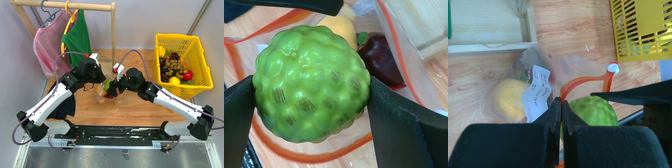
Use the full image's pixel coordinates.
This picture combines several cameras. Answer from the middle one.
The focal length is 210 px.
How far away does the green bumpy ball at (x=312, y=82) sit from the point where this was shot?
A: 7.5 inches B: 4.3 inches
B
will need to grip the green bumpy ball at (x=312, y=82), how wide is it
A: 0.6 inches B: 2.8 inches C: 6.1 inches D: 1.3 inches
B
